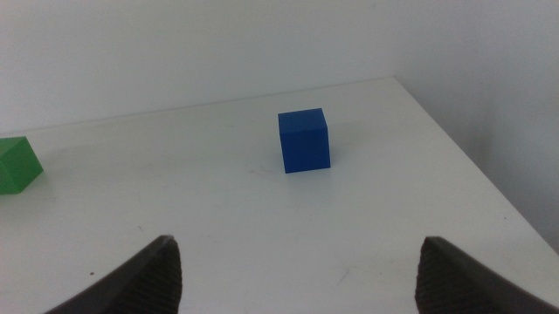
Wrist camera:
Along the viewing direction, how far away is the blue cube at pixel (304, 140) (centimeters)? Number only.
41.3
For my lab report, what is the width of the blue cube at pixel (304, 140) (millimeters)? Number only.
51
